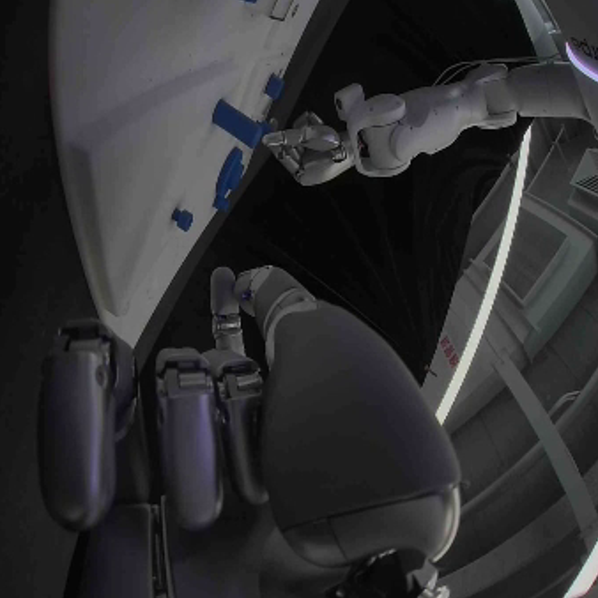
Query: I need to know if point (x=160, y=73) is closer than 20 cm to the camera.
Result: yep
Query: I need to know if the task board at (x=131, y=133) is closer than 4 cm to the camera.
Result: nope
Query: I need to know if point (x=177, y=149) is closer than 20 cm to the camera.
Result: yep
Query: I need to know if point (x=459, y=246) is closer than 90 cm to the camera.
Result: nope
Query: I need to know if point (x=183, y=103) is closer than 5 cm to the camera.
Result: nope
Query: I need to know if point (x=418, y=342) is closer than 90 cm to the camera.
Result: nope
